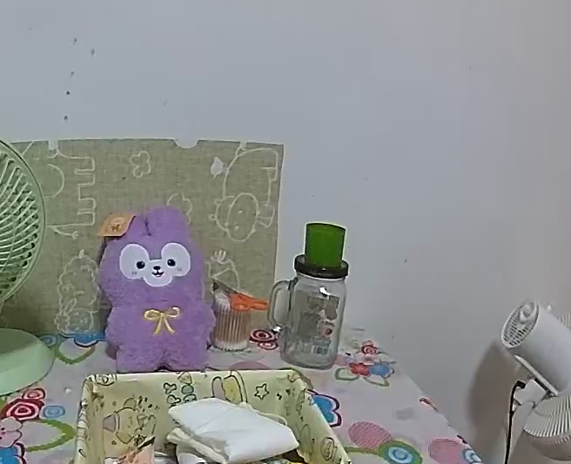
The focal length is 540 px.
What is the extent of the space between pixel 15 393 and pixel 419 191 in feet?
2.23

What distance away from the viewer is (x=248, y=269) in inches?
31.77

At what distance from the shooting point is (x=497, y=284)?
3.163ft

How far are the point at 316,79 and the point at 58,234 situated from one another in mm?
437

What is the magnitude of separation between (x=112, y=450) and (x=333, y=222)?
502mm

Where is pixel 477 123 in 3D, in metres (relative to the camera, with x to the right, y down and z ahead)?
(0.337, -0.198, 0.878)

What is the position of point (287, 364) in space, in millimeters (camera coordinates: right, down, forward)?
(5, 179, 720)

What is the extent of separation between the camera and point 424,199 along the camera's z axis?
2.873 ft

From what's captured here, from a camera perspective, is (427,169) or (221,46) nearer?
(221,46)

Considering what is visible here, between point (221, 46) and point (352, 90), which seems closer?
point (221, 46)

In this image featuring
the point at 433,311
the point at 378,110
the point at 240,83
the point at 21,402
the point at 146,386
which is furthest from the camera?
the point at 433,311

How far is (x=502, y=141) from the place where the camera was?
0.90 metres

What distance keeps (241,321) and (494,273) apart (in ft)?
1.69

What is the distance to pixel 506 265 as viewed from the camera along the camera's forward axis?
37.90 inches

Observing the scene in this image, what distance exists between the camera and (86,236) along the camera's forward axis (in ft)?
2.37

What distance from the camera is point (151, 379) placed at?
0.45m

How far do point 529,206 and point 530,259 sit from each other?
103 millimetres

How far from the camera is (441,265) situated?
2.998ft

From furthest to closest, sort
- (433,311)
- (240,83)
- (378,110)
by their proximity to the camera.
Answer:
(433,311)
(378,110)
(240,83)

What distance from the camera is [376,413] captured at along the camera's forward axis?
0.62 metres

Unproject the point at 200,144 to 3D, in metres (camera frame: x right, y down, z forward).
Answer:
(-0.114, -0.125, 0.746)

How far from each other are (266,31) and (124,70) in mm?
207
